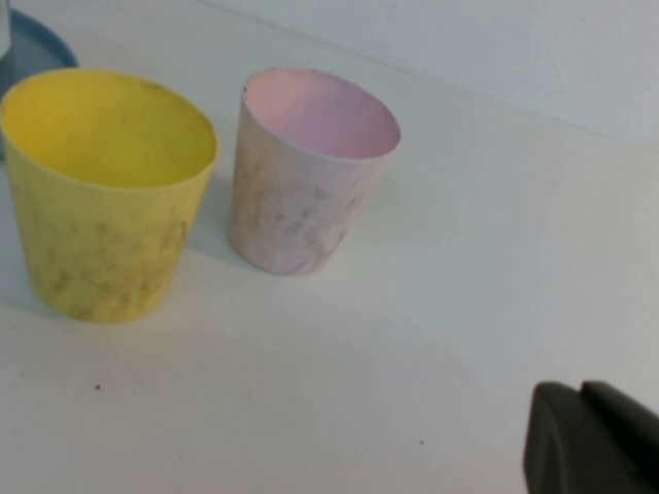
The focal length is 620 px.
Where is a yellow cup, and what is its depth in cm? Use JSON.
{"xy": [103, 195], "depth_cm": 24.2}
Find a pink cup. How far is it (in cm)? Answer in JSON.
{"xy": [309, 170], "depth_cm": 31.1}
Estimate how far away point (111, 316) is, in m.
0.317
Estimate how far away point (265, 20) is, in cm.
66.1
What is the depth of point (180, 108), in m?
0.302
